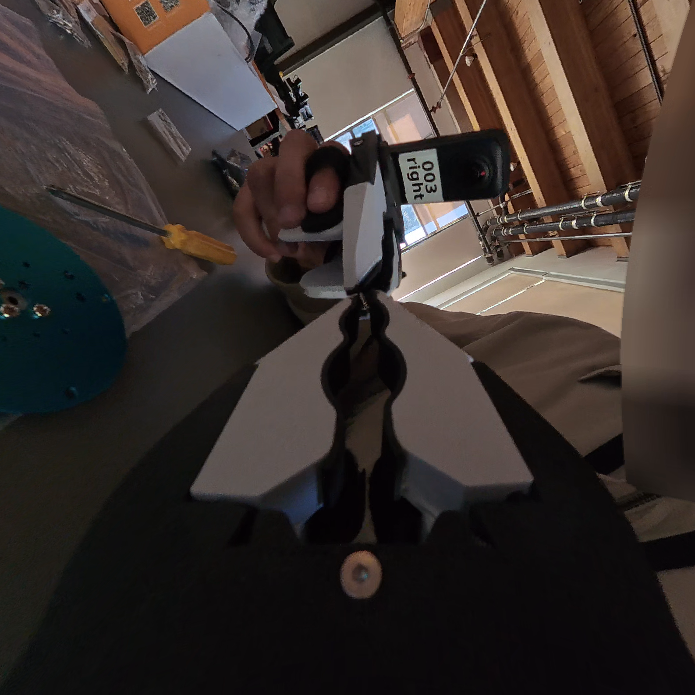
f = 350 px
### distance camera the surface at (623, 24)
Approximately 251.8 cm.

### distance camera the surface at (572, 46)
Approximately 287.6 cm.

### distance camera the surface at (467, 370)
Approximately 9.1 cm.

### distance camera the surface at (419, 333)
Approximately 10.6 cm.

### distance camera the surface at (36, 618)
Approximately 9.9 cm.

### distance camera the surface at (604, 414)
Approximately 25.8 cm.

